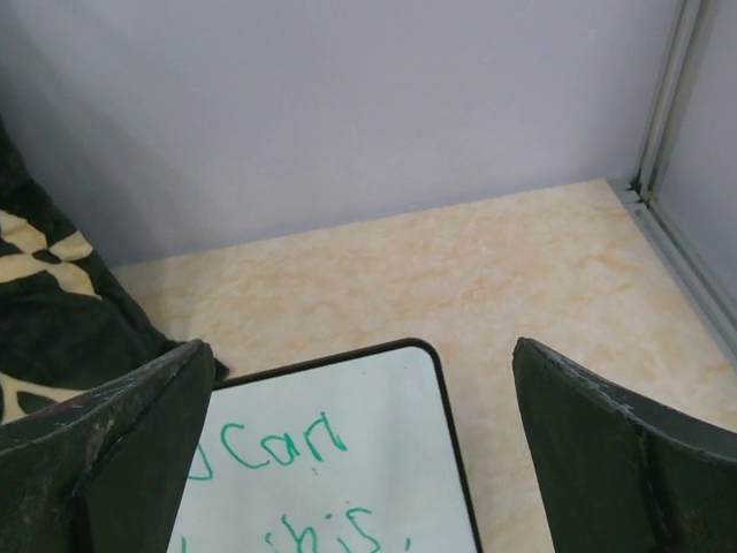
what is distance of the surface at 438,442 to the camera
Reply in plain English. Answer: The surface at 438,442 sits 361mm from the camera.
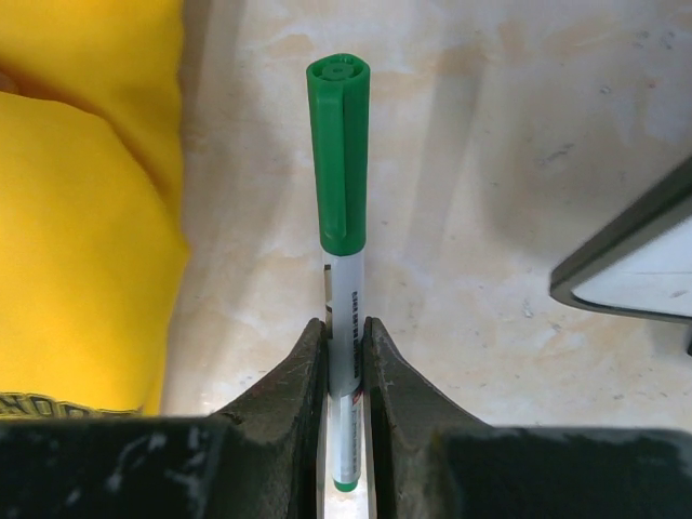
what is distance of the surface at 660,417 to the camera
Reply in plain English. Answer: The surface at 660,417 sits 161mm from the camera.
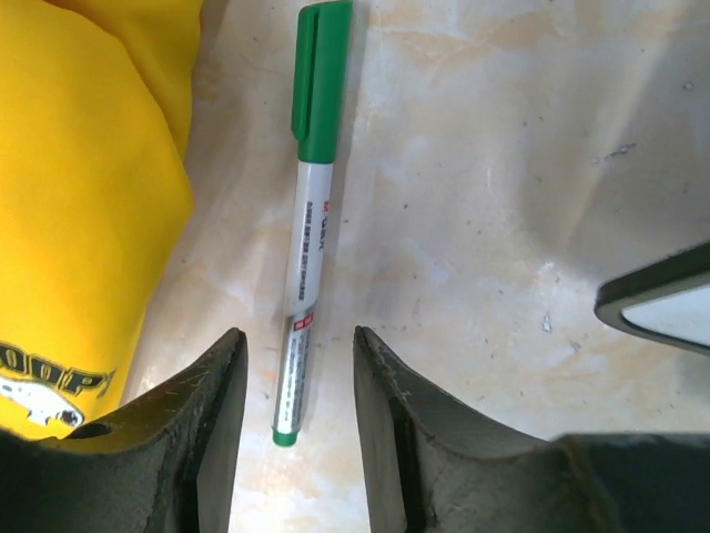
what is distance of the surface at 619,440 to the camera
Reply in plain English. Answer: The surface at 619,440 sits 37mm from the camera.
